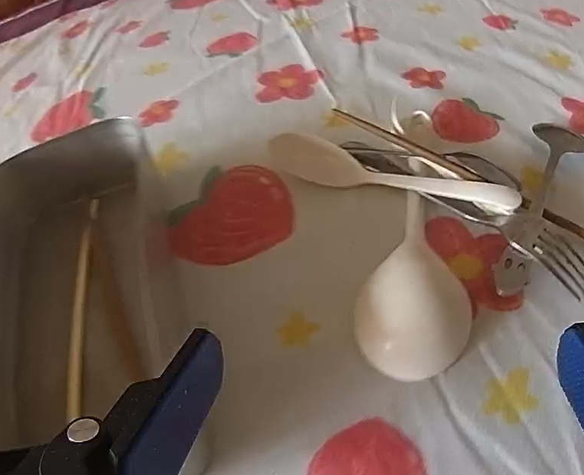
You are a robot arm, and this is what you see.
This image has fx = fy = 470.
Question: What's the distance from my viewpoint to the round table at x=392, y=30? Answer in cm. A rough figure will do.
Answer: About 40 centimetres.

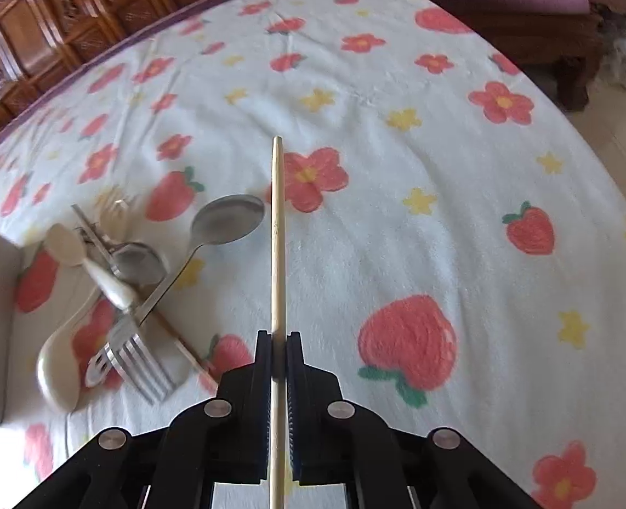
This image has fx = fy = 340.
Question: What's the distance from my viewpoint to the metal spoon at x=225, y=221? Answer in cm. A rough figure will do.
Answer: About 21 centimetres.

